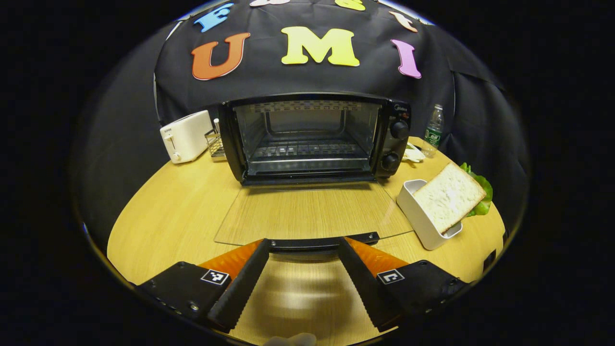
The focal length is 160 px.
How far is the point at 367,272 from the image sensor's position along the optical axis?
0.254 ft

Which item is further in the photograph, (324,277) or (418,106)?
(418,106)

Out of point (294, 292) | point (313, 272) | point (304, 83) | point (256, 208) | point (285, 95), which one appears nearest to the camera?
point (294, 292)

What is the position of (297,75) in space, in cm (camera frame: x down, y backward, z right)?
(-44.2, -46.2, -3.2)

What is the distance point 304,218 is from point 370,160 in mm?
174

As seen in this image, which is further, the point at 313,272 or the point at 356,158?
the point at 356,158

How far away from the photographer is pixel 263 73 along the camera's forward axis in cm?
44.6

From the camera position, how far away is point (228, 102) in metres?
0.187

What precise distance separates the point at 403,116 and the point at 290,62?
494mm

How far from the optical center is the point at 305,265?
165 mm

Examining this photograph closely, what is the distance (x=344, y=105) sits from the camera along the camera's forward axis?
21.6 cm

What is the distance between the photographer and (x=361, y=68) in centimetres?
44.0

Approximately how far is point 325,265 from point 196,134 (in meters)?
0.529

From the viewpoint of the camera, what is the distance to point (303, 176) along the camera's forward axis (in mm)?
288

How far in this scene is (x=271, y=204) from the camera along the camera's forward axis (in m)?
0.260

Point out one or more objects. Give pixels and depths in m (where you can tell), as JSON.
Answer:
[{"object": "white toaster", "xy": [184, 136], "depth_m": 0.339}, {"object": "black electric oven", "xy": [313, 137]}, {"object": "small wire rack", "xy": [215, 143]}, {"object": "water bottle", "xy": [434, 129]}, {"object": "white container", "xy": [420, 216], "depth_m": 0.177}, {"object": "wooden table", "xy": [167, 211]}]

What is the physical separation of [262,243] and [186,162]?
46.9cm

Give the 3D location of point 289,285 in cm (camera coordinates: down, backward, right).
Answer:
(14.8, -14.0, -2.0)
